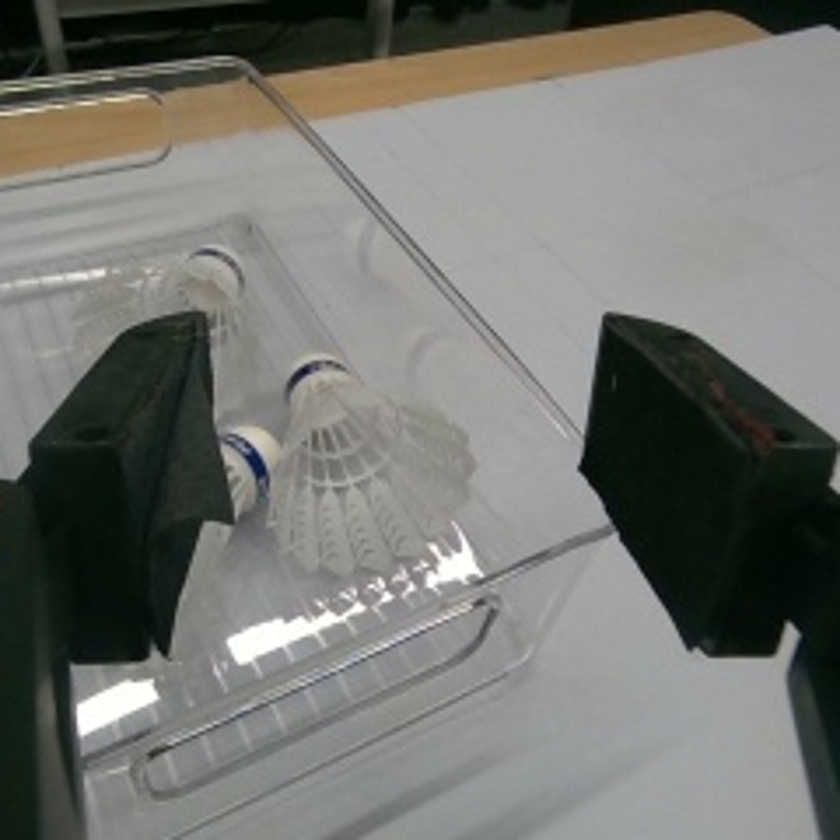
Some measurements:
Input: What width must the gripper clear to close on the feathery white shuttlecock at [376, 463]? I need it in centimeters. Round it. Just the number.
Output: 6
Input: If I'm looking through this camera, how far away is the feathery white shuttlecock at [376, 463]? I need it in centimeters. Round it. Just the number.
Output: 26
